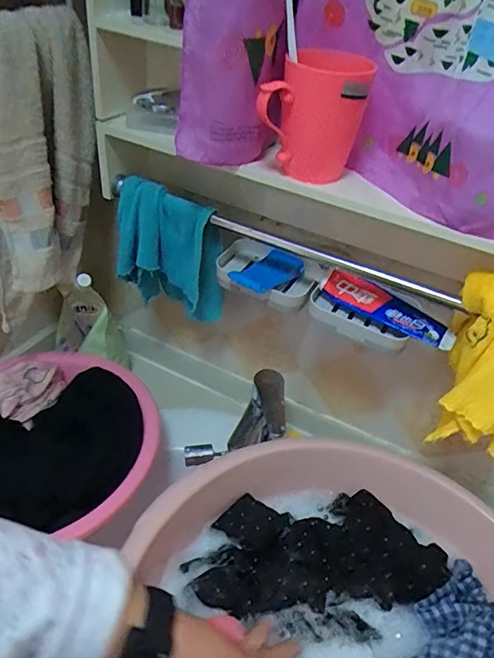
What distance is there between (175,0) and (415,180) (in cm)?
29.6

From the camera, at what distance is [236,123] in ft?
1.615

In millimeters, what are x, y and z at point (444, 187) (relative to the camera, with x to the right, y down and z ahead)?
(182, -130, 452)

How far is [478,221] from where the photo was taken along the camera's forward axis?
44.9 centimetres

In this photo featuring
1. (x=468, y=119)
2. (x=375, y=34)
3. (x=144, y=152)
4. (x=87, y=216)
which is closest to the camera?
(x=468, y=119)

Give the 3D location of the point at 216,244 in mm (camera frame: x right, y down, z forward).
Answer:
(-40, -110, 640)

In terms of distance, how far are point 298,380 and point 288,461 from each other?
0.233m

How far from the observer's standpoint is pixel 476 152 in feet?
1.387

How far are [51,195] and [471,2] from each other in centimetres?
47.3

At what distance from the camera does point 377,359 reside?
708 mm

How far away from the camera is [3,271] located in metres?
0.628

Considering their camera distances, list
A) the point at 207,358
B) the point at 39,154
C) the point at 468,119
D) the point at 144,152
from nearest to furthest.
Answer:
1. the point at 468,119
2. the point at 39,154
3. the point at 144,152
4. the point at 207,358

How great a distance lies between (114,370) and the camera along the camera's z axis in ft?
2.382

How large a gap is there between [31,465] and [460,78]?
0.671 metres

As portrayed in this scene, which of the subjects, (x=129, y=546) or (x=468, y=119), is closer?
(x=468, y=119)

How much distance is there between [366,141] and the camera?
540 millimetres

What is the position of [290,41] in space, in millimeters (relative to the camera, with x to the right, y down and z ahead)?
(40, -265, 453)

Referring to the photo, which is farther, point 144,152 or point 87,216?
point 87,216

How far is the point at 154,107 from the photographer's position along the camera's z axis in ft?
1.842

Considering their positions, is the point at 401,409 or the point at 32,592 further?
the point at 401,409

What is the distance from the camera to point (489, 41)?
1.357ft

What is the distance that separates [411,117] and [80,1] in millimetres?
344

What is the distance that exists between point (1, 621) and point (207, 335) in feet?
1.883
